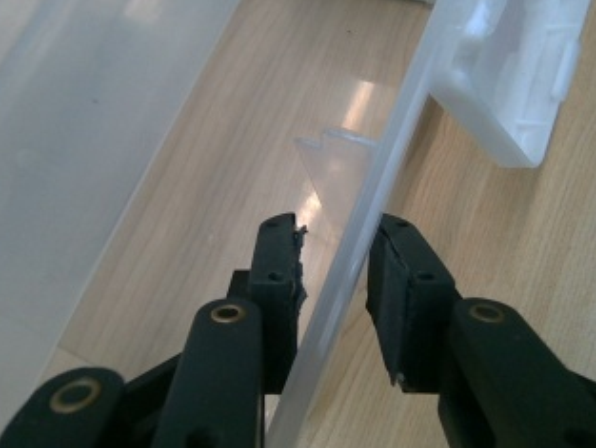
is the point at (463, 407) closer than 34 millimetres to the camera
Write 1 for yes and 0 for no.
0
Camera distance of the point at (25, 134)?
225 millimetres
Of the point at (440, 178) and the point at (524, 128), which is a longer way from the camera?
the point at (440, 178)
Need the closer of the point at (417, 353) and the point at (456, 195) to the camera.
the point at (417, 353)
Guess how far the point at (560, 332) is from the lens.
154 millimetres
